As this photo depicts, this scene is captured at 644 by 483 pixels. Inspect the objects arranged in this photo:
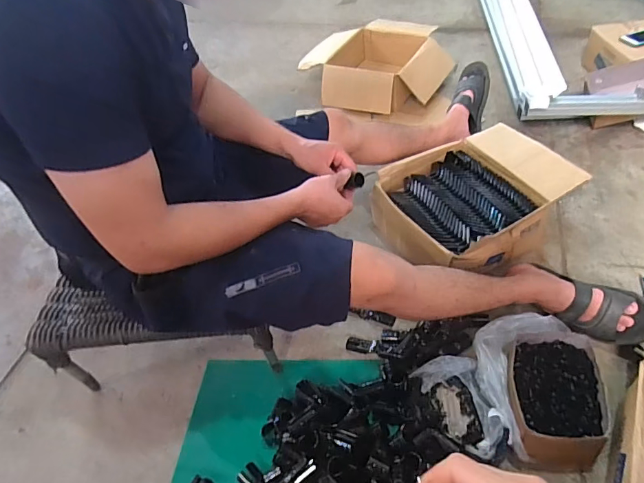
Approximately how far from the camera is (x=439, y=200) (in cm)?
107.2

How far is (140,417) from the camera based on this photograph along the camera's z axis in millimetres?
907

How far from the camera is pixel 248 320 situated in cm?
73.8

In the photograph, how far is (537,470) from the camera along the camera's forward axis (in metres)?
0.722

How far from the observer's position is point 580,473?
0.711 m

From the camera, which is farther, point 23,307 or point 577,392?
point 23,307

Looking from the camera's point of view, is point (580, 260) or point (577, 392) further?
point (580, 260)

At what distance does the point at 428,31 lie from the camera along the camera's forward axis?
1.617 metres

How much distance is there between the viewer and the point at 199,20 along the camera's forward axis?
2.135 metres

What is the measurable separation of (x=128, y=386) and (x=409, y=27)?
1.469 m

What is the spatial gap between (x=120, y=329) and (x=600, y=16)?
7.240 ft

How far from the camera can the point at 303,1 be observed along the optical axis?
2.321 meters

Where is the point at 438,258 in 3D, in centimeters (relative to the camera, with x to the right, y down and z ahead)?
(25.0, 3.6, 94.6)

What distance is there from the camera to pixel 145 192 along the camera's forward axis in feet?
2.001

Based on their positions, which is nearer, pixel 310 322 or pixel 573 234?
pixel 310 322

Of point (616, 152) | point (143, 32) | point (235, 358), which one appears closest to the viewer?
point (143, 32)

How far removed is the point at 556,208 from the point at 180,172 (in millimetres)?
927

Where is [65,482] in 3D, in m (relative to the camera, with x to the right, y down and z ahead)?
(-0.447, 0.425, 0.842)

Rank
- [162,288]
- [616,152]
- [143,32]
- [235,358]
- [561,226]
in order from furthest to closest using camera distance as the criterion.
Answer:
[616,152]
[561,226]
[235,358]
[162,288]
[143,32]

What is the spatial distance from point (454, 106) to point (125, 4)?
955 mm

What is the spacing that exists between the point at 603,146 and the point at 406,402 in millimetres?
995

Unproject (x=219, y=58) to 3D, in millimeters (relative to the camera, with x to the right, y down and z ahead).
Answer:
(-420, -761, 1946)

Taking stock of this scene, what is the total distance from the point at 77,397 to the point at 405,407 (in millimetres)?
653
